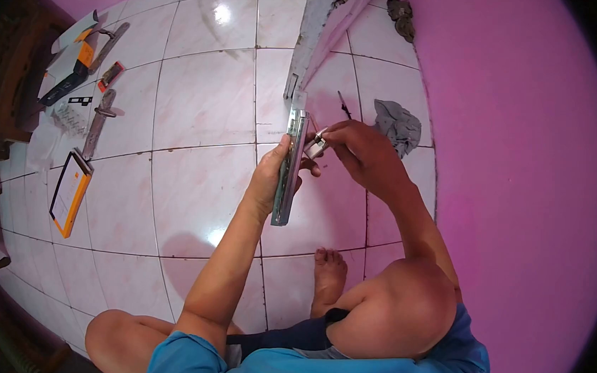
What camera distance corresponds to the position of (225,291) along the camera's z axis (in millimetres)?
310

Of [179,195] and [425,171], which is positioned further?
[425,171]

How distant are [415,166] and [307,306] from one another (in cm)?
53.3

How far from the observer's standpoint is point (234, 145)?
0.55 meters

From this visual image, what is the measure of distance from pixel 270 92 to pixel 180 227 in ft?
1.46

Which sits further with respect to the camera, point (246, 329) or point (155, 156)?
point (246, 329)

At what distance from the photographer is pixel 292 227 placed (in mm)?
577

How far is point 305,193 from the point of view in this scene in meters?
0.58

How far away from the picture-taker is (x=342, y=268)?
22.31 inches

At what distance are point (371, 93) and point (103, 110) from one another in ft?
2.76

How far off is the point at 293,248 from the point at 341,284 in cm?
16.9

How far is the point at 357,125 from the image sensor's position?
0.887ft

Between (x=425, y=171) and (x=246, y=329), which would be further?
(x=425, y=171)

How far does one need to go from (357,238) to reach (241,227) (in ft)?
1.23

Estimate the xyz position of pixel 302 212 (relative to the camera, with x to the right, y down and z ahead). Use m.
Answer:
(0.012, 0.068, 0.582)

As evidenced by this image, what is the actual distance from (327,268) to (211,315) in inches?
13.65

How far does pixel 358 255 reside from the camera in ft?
1.97

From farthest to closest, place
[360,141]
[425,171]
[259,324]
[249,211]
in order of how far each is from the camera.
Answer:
[425,171]
[259,324]
[249,211]
[360,141]

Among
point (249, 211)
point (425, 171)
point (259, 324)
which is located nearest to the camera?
point (249, 211)

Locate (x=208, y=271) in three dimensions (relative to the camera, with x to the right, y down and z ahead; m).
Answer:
(-0.143, 0.136, 0.309)

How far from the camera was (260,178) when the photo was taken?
33.3 cm

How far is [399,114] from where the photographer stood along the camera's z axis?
589 mm

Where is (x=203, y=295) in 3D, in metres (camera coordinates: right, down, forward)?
(-0.148, 0.172, 0.290)
